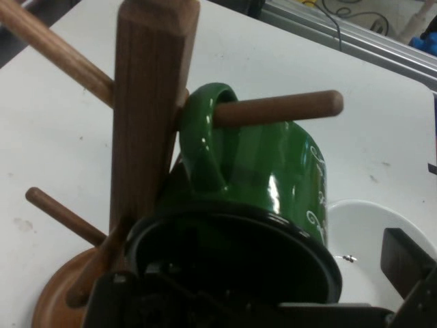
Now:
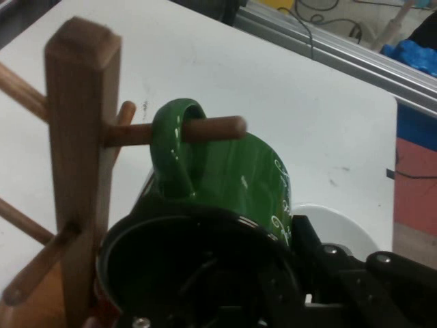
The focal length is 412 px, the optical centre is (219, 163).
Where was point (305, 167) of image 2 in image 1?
[343, 163]
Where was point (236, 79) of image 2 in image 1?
[266, 73]
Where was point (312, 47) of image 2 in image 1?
[340, 40]
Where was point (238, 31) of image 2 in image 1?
[265, 25]
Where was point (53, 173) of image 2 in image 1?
[113, 163]
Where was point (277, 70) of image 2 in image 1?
[307, 63]
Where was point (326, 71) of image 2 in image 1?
[358, 63]
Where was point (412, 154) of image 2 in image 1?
out of view
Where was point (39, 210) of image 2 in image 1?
[74, 209]
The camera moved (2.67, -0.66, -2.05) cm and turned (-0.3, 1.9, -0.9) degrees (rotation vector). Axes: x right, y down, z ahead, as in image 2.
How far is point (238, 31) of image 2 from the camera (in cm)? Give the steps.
Match in image 1: (265, 25)
Lens distortion: small
With the camera's turn undone = (265, 25) rotated by (0.3, -1.9, 0.9) degrees = (253, 24)
Disparity in x = 253 - 238 = 15 px
Pixels from centre = 253 - 219 = 34 px
Depth = (focal length × move right - pixels from centre × move ahead) / disparity = (412 × 2.67 - 34 × (-2.05)) / 15 = (1100.04 - (-69.7)) / 15 = 1169.74 / 15 = 78.0 cm
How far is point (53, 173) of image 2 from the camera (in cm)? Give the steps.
Match in image 1: (113, 163)
Lens distortion: small
With the camera's turn undone = (113, 163) rotated by (0.3, -1.9, 0.9) degrees = (98, 159)
Disparity in x = 98 - 53 = 45 px
Pixels from centre = 98 - 219 = -121 px
Depth = (focal length × move right - pixels from centre × move ahead) / disparity = (412 × 2.67 - (-121) × (-2.05)) / 45 = (1100.04 - 248.05) / 45 = 851.99 / 45 = 18.9 cm
